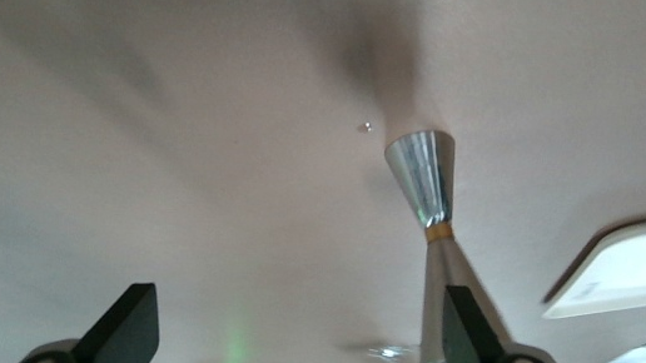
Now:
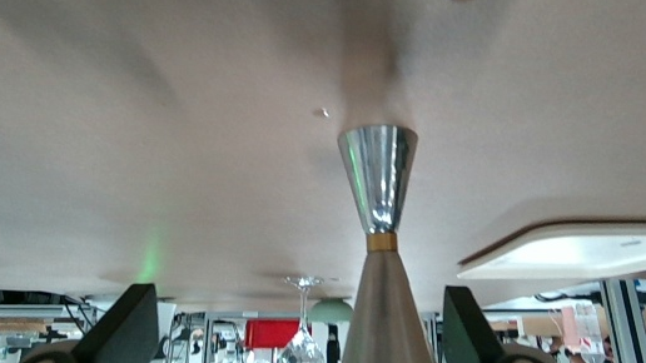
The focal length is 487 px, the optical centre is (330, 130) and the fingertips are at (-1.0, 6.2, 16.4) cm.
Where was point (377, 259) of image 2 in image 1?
[436, 248]
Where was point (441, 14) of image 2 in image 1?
[437, 12]
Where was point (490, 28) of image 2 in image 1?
[486, 18]
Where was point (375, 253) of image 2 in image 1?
[433, 242]
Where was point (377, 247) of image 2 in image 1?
[434, 236]
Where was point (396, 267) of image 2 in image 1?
[454, 253]
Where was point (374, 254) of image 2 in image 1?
[433, 244]
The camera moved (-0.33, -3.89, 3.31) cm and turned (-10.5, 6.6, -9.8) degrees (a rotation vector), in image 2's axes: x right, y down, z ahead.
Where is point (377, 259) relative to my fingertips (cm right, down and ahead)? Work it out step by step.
Same point in image 1: (436, 248)
Lens distortion: small
With the camera's turn undone = (436, 248) rotated by (10.5, -6.6, 9.8) degrees = (363, 167)
Parallax in y = 167 − 259 = -92 px
Pixels from centre = 167 − 130 = 37 px
Depth = (focal length × move down − pixels from centre × move ahead) ÷ parallax = (487 × (-3.89) − 37 × 3.31) ÷ (-92) = (-1894.43 − 122.47) ÷ (-92) = -2016.9 ÷ (-92) = 21.9 cm
Right of the camera = (x − centre x) × depth ÷ focal length = (377 − 330) × 21.9 ÷ 487 = 2.1 cm
Down from the camera = (y − centre y) × depth ÷ focal length = (259 − 130) × 21.9 ÷ 487 = 5.8 cm
Offset = (right, down, depth) − fingertips = (2.1, 5.8, 21.9) − (-1.0, 6.2, 16.4) = (3.1, -0.4, 5.5) cm
Between the fingers? no
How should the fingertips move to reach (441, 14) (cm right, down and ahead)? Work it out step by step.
Same point in image 1: (437, 12)
Lens distortion: small
With the camera's turn undone = (437, 12) rotated by (10.5, -6.6, 9.8) degrees = (411, -67)
Parallax in y = -67 − 14 = -81 px
Pixels from centre = -67 − 130 = -197 px
Depth = (focal length × move down − pixels from centre × move ahead) ÷ parallax = (487 × (-3.89) − (-197) × 3.31) ÷ (-81) = (-1894.43 − (-652.07)) ÷ (-81) = -1242.36 ÷ (-81) = 15.3 cm
Right of the camera = (x − centre x) × depth ÷ focal length = (441 − 330) × 15.3 ÷ 487 = 3.5 cm
Down from the camera = (y − centre y) × depth ÷ focal length = (14 − 130) × 15.3 ÷ 487 = -3.6 cm
Offset = (right, down, depth) − fingertips = (3.5, -3.6, 15.3) − (-1.0, 6.2, 16.4) = (4.5, -9.8, -1.1) cm
Between the fingers? no
